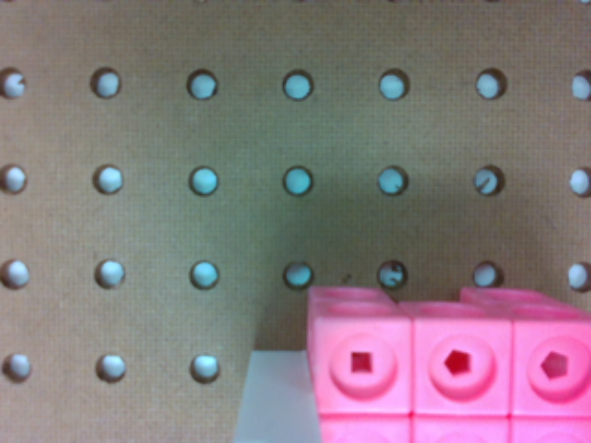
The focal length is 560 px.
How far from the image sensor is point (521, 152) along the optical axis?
0.151 metres

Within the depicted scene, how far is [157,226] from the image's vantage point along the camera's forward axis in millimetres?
152

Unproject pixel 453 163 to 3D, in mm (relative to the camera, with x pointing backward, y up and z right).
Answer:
(-151, 15, 42)

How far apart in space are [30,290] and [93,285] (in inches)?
0.66

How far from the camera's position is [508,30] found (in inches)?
5.89

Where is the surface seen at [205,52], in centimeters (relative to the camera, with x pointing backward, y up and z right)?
(-15.0, 4.4, -2.4)

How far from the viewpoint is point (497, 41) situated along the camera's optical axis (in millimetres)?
150

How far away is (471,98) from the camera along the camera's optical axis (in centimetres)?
15.0

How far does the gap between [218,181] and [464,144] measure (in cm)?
6.6

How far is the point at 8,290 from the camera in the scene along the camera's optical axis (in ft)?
0.501

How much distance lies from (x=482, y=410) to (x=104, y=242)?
0.101 meters

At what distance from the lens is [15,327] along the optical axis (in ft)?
0.502

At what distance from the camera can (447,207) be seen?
0.497 feet

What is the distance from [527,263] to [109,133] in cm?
11.6

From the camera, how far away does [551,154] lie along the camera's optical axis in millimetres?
151

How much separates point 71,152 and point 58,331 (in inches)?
1.89

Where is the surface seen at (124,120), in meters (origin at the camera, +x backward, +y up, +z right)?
(-0.151, 0.026, -0.046)

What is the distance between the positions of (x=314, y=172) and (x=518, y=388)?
71mm
